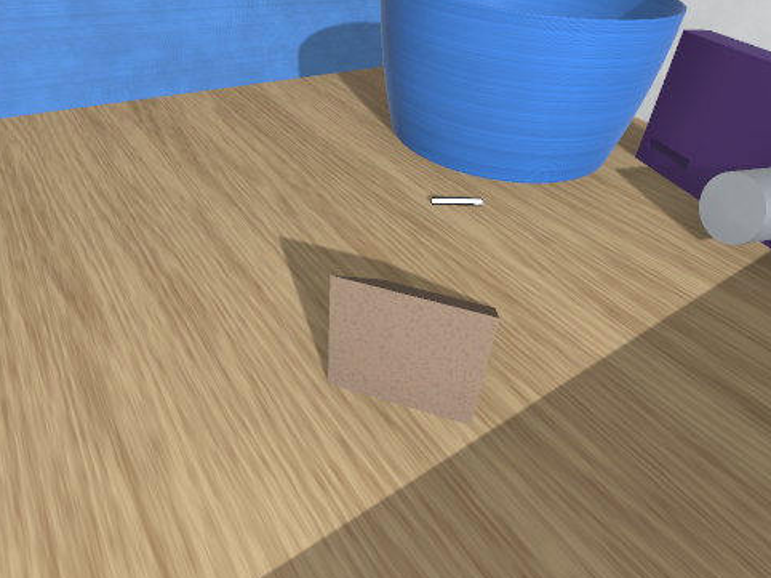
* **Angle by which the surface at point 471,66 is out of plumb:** 6°
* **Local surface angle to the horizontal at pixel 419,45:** 84°
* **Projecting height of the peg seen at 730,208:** 45 mm
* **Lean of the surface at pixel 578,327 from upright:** 90°
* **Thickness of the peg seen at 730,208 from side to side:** 47 mm
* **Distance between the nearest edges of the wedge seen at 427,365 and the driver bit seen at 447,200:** 92 mm
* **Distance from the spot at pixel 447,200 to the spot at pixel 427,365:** 181 mm
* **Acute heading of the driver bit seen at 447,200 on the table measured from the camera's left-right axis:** 4°
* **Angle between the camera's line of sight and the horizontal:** 40°
